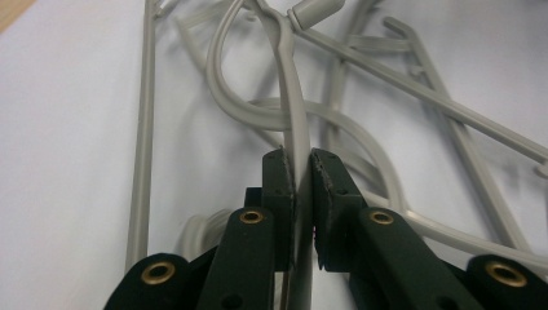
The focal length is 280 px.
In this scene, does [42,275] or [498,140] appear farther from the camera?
[498,140]

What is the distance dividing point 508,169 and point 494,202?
30 millimetres

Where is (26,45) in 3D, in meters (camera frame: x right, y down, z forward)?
(-0.240, -0.106, 0.270)

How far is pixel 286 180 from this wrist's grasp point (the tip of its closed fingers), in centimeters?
2.9

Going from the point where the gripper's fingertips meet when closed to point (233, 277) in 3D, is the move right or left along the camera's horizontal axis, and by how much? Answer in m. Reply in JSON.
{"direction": "left", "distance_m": 0.017}

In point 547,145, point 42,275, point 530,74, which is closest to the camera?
point 42,275

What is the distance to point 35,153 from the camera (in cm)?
21.1

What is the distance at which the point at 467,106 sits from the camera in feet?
0.68

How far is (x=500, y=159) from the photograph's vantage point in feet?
0.62

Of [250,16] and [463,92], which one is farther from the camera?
[250,16]

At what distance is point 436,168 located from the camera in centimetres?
18.8

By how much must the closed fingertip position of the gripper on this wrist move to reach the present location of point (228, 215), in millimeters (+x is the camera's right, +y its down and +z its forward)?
(-39, 31, 65)

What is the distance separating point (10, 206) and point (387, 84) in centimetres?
28.9

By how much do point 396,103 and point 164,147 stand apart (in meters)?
0.18

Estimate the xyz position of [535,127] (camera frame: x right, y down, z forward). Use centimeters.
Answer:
(18.5, -2.0, 19.7)

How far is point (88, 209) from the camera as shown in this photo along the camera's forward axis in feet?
0.62

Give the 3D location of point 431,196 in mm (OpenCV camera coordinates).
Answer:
(101, 27, 179)

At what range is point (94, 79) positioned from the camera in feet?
0.80

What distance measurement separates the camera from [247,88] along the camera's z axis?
0.23 meters

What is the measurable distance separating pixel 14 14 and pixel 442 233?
0.44m

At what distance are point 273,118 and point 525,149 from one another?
0.18 m

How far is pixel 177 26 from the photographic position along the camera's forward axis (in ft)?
0.89

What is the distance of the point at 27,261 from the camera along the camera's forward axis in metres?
0.17

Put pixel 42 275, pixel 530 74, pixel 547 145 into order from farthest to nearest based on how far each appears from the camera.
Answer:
pixel 530 74
pixel 547 145
pixel 42 275

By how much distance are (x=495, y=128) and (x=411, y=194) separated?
84 millimetres

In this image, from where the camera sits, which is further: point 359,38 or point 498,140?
point 359,38

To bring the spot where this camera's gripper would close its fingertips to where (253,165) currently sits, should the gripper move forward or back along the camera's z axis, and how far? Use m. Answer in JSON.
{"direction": "forward", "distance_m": 0.083}
